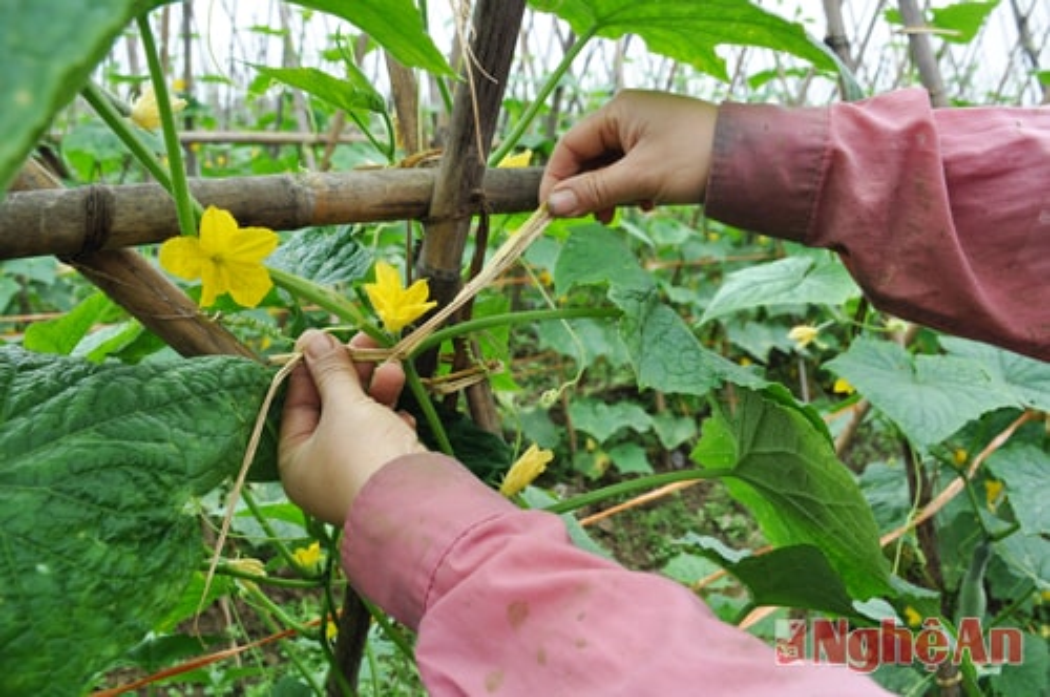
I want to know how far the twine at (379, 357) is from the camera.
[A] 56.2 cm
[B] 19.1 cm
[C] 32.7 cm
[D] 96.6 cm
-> D
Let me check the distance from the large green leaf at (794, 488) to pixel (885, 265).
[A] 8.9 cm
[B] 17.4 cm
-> B
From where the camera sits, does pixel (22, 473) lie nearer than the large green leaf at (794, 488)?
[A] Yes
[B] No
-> A
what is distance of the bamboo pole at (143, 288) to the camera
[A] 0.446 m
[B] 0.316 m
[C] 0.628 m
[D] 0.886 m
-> D
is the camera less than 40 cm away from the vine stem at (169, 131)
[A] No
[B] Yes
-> A
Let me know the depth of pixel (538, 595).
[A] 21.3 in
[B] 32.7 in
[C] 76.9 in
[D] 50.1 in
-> B
